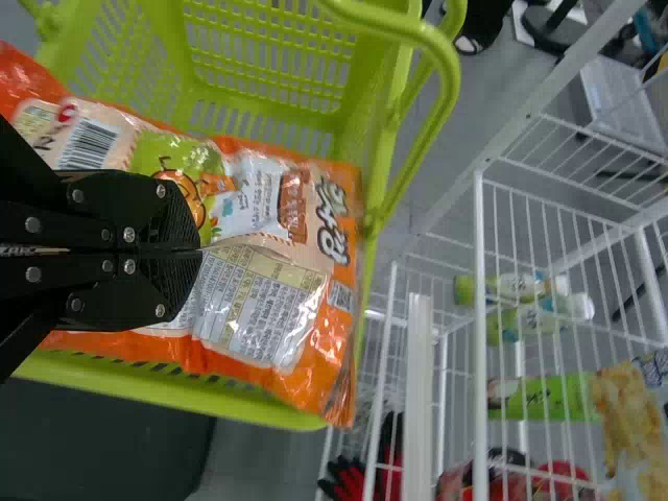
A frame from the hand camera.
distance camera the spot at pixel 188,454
24.3 in
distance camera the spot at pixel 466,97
67.7 in
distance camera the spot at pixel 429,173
57.1 in
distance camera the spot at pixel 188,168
8.6 in
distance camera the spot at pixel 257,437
36.1 in
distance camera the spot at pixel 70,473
21.5 in
